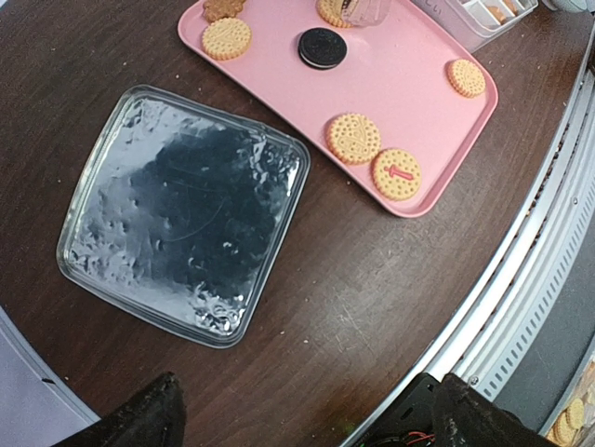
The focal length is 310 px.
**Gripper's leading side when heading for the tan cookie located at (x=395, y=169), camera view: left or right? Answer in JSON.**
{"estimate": "right"}

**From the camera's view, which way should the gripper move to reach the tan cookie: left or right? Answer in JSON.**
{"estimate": "right"}

